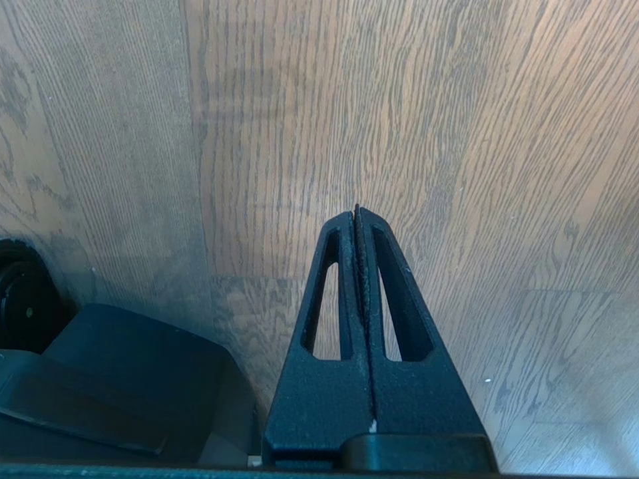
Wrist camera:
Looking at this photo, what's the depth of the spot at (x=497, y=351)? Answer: About 58.6 cm
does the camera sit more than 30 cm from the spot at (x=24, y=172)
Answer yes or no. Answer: Yes
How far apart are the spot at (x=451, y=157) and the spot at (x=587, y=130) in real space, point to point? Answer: About 12.7 cm
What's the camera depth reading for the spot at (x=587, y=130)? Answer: About 39.6 cm
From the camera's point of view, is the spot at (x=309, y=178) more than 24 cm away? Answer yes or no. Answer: Yes
